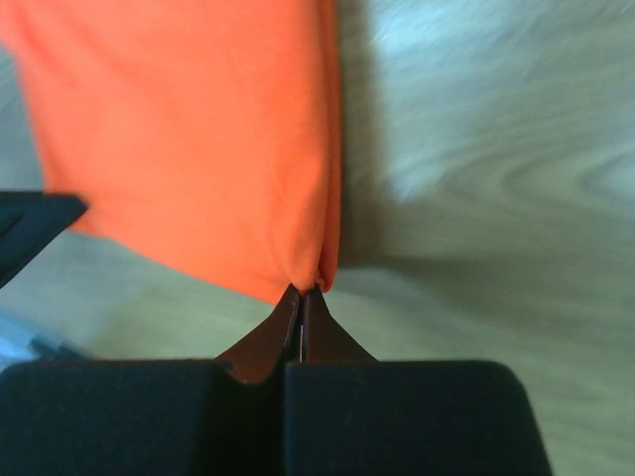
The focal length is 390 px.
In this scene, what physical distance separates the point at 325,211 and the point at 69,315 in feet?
1.216

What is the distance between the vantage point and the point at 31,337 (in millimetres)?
525

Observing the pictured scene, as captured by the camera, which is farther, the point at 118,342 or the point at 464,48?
the point at 118,342

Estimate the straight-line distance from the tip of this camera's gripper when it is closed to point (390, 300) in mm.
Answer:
37

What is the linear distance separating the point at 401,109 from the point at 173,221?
137mm

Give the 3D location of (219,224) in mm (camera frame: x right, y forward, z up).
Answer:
(-49, 188, 7)

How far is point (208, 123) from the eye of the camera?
0.166m

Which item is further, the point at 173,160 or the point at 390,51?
the point at 173,160

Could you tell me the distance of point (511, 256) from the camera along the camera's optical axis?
0.412 ft

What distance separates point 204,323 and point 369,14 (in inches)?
7.92

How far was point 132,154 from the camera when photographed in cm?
20.6

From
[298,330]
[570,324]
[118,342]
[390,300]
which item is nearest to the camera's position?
[298,330]

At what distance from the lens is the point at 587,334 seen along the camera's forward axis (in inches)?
4.81

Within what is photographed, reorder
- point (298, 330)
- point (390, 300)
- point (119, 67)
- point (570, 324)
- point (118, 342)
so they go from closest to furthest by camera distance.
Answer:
point (298, 330), point (570, 324), point (390, 300), point (119, 67), point (118, 342)

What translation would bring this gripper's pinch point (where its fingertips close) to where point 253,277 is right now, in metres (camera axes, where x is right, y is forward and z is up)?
(-0.027, 0.042, 0.002)

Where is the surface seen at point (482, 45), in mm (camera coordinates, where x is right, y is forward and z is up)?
(45, 107, 54)

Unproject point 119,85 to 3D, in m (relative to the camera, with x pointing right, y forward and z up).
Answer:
(-0.099, 0.190, 0.076)

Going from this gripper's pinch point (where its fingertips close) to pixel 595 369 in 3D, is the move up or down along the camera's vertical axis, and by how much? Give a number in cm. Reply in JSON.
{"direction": "down", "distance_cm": 2.2}

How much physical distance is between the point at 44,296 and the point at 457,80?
46.6 cm

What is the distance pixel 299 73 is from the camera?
133 mm

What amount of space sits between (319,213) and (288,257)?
2.3 cm

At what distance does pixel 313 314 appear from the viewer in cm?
10.8

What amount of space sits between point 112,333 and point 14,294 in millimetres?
233

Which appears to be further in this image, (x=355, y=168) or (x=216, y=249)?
(x=216, y=249)

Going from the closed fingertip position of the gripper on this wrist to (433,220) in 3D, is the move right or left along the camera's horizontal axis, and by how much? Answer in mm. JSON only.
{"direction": "right", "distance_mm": 45}

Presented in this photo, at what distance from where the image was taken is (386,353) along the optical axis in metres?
0.174

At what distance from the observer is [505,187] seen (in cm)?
11.8
